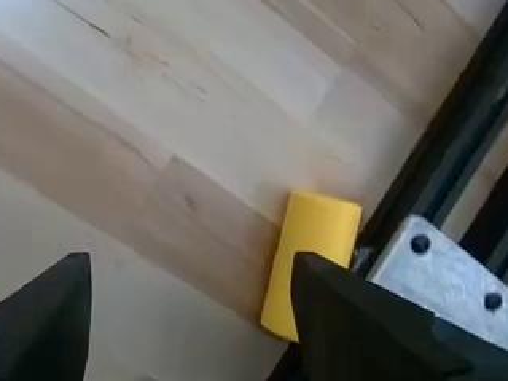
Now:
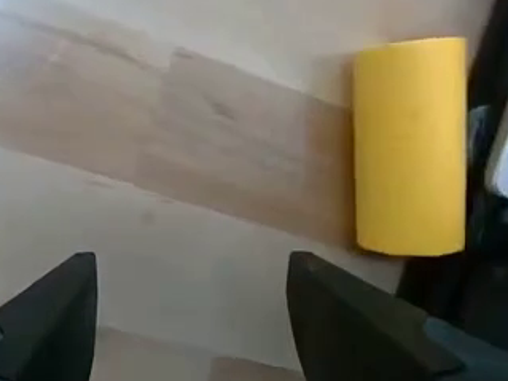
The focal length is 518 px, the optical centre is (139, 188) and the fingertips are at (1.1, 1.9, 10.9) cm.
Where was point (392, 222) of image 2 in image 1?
[285, 315]
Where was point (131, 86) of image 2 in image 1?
[137, 174]
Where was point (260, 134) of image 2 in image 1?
[215, 228]
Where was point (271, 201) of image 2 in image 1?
[211, 278]
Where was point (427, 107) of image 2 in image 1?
[327, 243]
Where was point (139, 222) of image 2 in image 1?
[113, 266]
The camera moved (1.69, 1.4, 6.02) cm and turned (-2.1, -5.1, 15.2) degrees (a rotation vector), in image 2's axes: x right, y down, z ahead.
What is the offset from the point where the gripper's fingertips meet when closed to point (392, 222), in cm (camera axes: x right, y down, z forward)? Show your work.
Same point in image 1: (285, 315)
Lens distortion: small
With the camera's turn undone = (285, 315) rotated by (2.1, 5.1, -15.2) degrees = (361, 249)
Shift in x = 361 − 392 = -31 px
Pixels from centre = 361 − 139 = 222 px
Depth = (focal length × move right − pixels from centre × move ahead) / shift = (518 × 1.69 − 222 × 6.02) / (-31) = (875.42 − 1336.44) / (-31) = -461.02 / (-31) = 14.9 cm
Right of the camera = (x − centre x) × depth / focal length = (392 − 139) × 14.9 / 518 = 7.3 cm
Down from the camera = (y − centre y) × depth / focal length = (222 − 188) × 14.9 / 518 = 1.0 cm
From the fingertips = (right, down, depth) − fingertips = (7.3, 1.0, 14.9) − (1.1, 1.9, 10.9) = (6.2, -0.9, 4.0) cm
Is that point where the fingertips would close? no
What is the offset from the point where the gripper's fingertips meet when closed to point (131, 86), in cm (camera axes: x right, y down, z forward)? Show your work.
Same point in image 1: (137, 174)
Lens distortion: small
With the camera's turn undone = (137, 174) rotated by (2.1, 5.1, -15.2) degrees = (177, 150)
Shift in y = 150 − 86 = 64 px
Pixels from centre = 150 − 188 = -38 px
Depth = (focal length × move down − pixels from centre × move ahead) / shift = (518 × 1.4 − (-38) × 6.02) / 64 = (725.2 − (-228.76)) / 64 = 953.96 / 64 = 14.9 cm
Right of the camera = (x − centre x) × depth / focal length = (131 − 139) × 14.9 / 518 = -0.2 cm
Down from the camera = (y − centre y) × depth / focal length = (86 − 188) × 14.9 / 518 = -2.9 cm
From the fingertips = (right, down, depth) − fingertips = (-0.2, -2.9, 14.9) − (1.1, 1.9, 10.9) = (-1.3, -4.8, 4.0) cm
Is that point where the fingertips would close? no
